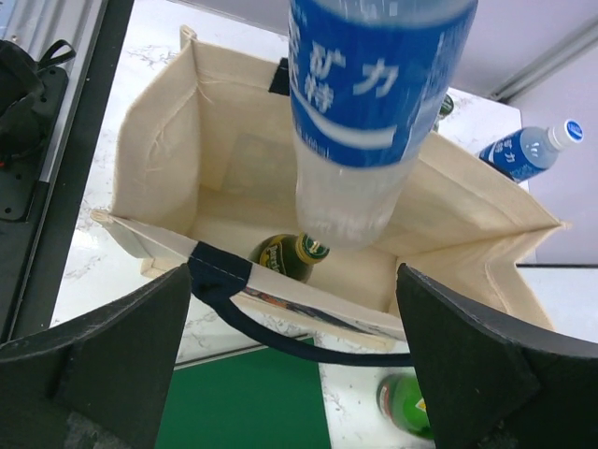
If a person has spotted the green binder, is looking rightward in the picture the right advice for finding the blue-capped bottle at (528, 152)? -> yes
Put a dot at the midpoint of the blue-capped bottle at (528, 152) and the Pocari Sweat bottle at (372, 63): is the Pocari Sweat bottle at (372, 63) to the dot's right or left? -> left
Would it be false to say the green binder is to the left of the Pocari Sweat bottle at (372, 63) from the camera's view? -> no
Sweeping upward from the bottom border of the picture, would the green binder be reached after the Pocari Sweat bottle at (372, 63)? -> no
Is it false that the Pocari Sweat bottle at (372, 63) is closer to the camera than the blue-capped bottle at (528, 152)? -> no
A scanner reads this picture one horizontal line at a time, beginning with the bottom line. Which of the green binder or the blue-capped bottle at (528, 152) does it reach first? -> the green binder
